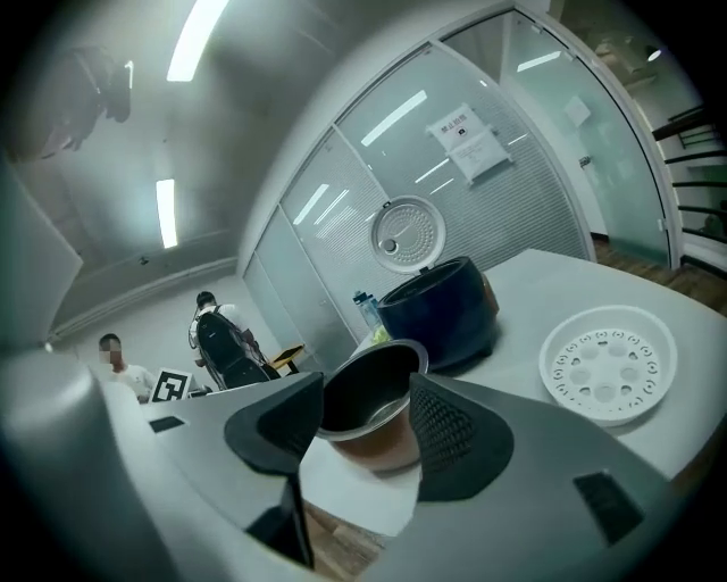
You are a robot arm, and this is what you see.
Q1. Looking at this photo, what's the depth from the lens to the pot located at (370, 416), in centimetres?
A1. Around 32.3 cm.

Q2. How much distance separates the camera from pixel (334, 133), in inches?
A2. Around 48.2 in.

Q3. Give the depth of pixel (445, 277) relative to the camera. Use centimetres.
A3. Around 31.1 cm.

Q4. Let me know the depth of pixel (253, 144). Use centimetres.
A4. Around 175.3 cm.

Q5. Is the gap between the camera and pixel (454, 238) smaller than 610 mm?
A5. No.

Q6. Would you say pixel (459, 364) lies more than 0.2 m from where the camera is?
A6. Yes.

